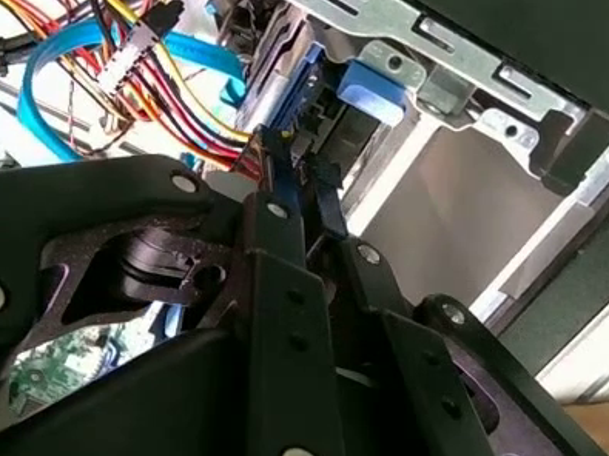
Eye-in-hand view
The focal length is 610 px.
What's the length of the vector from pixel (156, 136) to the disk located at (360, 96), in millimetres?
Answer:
186
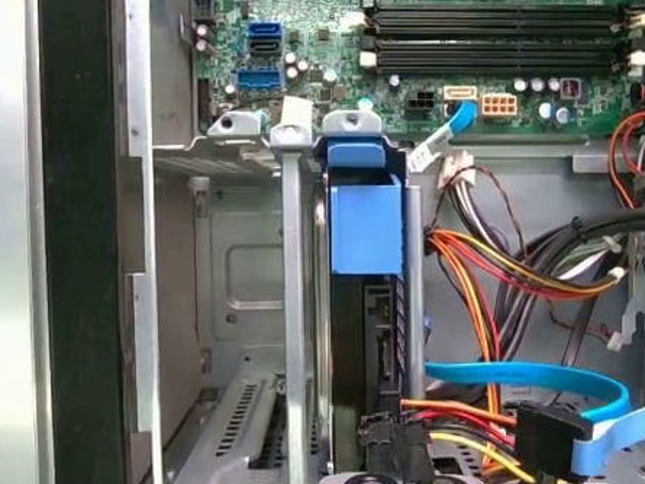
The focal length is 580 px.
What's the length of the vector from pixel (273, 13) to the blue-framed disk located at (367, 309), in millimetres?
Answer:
196
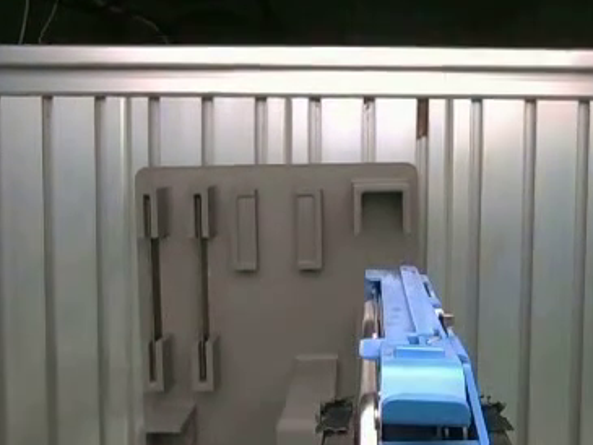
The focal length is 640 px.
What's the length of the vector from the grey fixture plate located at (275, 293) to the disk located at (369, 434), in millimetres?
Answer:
345
